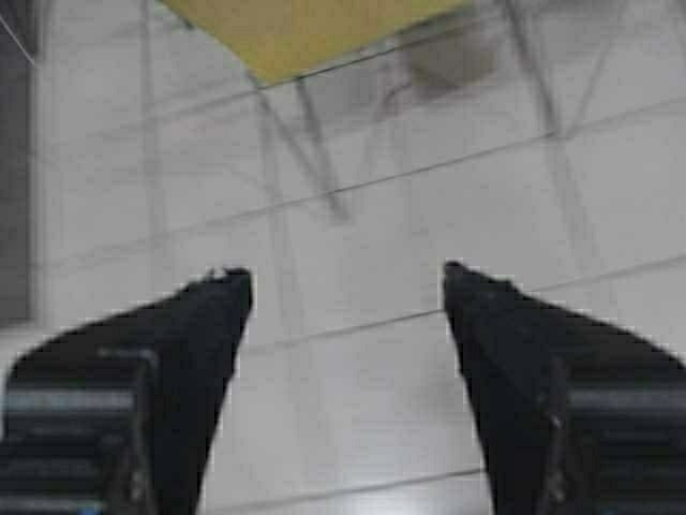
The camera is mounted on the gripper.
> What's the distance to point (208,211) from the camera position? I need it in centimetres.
Approx. 150 centimeters
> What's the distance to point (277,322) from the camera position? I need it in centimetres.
Approx. 140 centimeters
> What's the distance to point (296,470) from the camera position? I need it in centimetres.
Approx. 132 centimeters
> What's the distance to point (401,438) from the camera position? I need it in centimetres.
Approx. 128 centimeters
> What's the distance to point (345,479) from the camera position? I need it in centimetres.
Approx. 129 centimeters
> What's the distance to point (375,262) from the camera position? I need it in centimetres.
Approx. 138 centimeters
